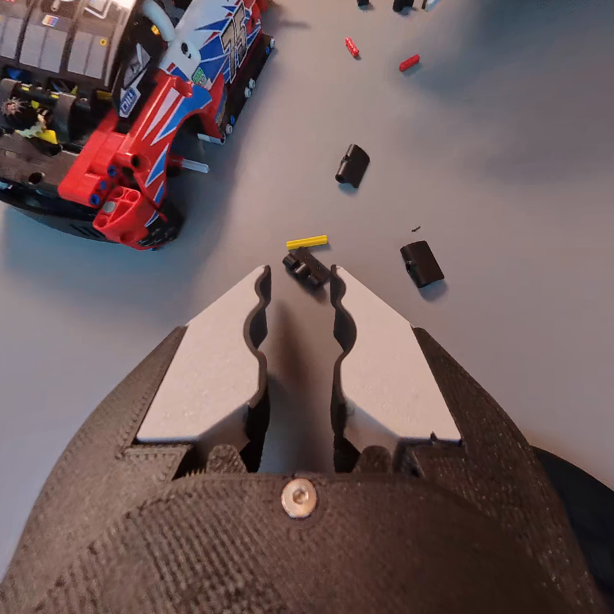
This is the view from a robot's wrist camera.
point (521,287) rearward offset from the part-built lego race car seen at (102,79) ... 3.6 centimeters.
depth to the yellow axle seen at (307,242) ... 16.6 centimeters.
the part-built lego race car seen at (102,79) to point (149,121) straight line ... 2.2 centimeters.
point (149,121) distance to camera ... 13.5 centimeters.
camera-to-point (106,171) distance ... 13.0 centimeters.
distance between point (106,171) and the yellow axle seen at (307,242) ... 10.1 centimeters.
depth order point (290,192) vs point (563,485) - farther ... Point (290,192).
